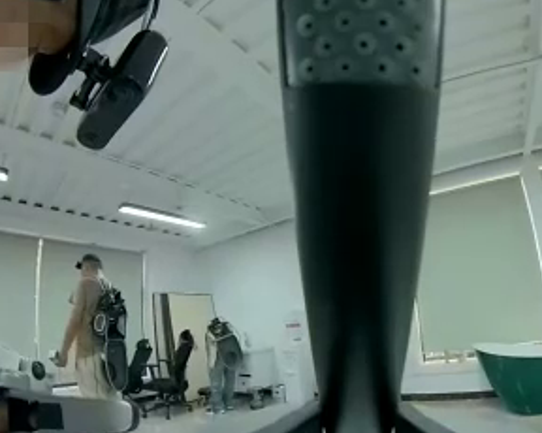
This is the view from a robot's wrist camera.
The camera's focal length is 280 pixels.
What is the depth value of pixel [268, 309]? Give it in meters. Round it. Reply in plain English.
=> Pixel [268, 309] sits about 4.7 metres away.
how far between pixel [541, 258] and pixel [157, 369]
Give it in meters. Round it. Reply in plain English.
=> ~5.8 metres
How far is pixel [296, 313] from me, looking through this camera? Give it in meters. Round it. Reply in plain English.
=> 4.3 metres, roughly.
